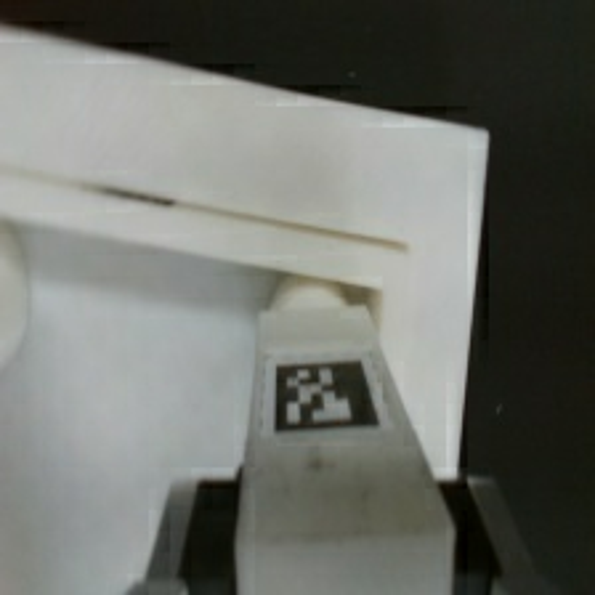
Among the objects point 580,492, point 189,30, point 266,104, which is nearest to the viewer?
point 266,104

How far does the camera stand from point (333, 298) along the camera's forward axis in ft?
0.438

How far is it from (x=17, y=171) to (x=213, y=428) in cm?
7.7

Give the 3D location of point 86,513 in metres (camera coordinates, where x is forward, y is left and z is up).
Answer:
(0.158, 0.081, -0.047)

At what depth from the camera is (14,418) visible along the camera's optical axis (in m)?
0.154

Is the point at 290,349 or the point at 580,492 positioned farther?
the point at 580,492

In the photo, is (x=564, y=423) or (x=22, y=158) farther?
(x=564, y=423)

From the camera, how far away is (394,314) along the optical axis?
0.417 ft

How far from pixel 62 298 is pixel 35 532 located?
0.174 feet

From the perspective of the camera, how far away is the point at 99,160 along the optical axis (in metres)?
0.121

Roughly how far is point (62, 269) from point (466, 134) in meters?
0.136

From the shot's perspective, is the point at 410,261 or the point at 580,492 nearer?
the point at 410,261

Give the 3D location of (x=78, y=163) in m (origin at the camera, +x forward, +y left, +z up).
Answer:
(0.121, 0.064, 0.021)

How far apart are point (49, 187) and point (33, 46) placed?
2.2 centimetres

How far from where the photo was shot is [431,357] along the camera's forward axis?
0.421ft

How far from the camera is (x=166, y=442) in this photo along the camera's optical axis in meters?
0.156

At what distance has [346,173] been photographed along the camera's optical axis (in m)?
0.122

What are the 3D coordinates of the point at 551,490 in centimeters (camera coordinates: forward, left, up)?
(16.4, -9.7, -4.3)

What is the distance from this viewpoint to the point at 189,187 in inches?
4.79

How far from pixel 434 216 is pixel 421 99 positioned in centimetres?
3.4

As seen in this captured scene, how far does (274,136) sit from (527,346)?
106 millimetres

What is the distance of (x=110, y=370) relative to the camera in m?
0.153

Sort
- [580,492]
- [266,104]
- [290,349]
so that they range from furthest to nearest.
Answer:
1. [580,492]
2. [266,104]
3. [290,349]
